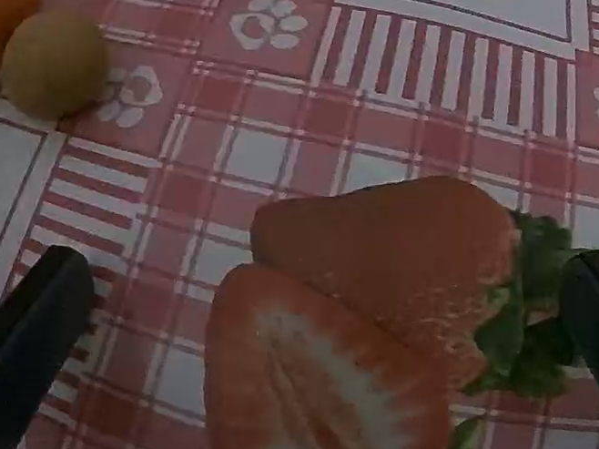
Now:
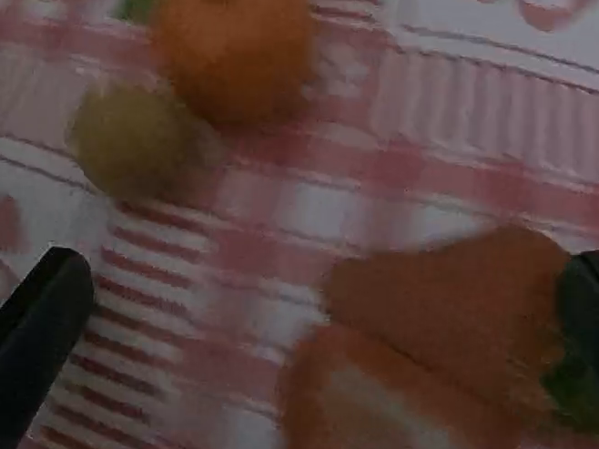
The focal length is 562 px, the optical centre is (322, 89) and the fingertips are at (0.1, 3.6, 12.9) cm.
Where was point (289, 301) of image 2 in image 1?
[218, 241]
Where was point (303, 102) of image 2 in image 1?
[243, 52]
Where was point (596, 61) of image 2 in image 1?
[542, 24]
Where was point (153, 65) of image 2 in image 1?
[103, 18]
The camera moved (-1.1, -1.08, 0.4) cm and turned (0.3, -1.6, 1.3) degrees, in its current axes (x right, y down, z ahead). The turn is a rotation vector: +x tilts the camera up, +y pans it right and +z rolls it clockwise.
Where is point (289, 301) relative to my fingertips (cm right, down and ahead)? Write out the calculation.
In image 1: (218, 241)
Lens distortion: too large to triangulate
Depth by eye ≈ 11.2 cm
Right of the camera ≈ -0.7 cm
Down from the camera ≈ 4.4 cm
Offset = (right, down, depth) − fingertips = (-0.7, 4.4, 11.2) − (0.1, 3.6, 12.9) = (-0.8, 0.8, -1.7) cm
Between the fingers? yes
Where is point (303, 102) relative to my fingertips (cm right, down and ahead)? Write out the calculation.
In image 1: (243, 52)
Lens distortion: small
Corrected for the turn = (243, 52) rotated by (-0.3, 1.6, -1.3) degrees = (258, 57)
Disparity in x = 258 − 303 = -45 px
Pixels from centre = 258 − 322 = -64 px
Depth = (focal length × move right − pixels from centre × move ahead) ÷ disparity = (562 × (-1.1) − (-64) × 0.4) ÷ (-45) = (-618.2 − (-25.6)) ÷ (-45) = -592.6 ÷ (-45) = 13.2 cm
Right of the camera = (x − centre x) × depth ÷ focal length = (303 − 322) × 13.2 ÷ 562 = -0.4 cm
Down from the camera = (y − centre y) × depth ÷ focal length = (102 − 89) × 13.2 ÷ 562 = 0.3 cm
Offset = (right, down, depth) − fingertips = (-0.4, 0.3, 13.2) − (0.1, 3.6, 12.9) = (-0.5, -3.3, 0.3) cm
Between the fingers? no
